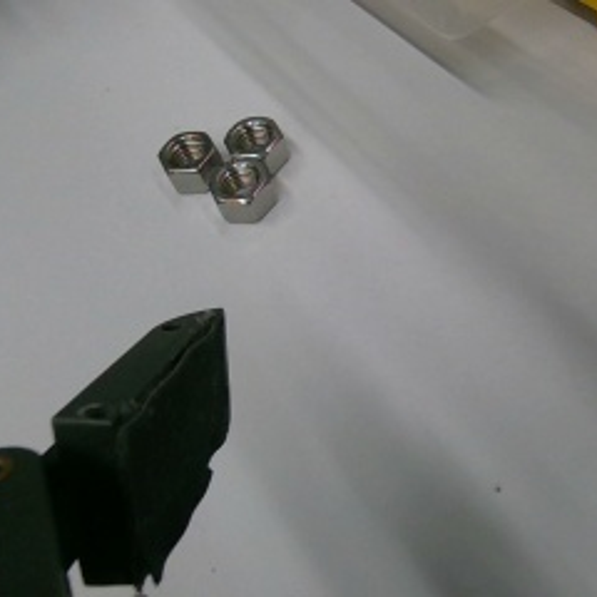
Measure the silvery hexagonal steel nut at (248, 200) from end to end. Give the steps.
True size: about 2.5 cm
Endpoints: (230, 163), (259, 221)
Apparent size = sqrt((259 - 230)^2 + (221 - 163)^2) = 65 px
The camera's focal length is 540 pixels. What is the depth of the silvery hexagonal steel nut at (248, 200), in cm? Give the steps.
Depth = focal length * true size / apparent size = 540 * 2.5 / 65 = 20.8 cm
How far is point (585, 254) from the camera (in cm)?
17.6
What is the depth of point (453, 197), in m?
0.19
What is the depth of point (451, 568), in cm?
13.7
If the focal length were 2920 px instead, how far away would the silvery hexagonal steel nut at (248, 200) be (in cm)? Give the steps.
Depth = focal length * true size / apparent size = 2920 * 2.5 / 65 = 112.3 cm
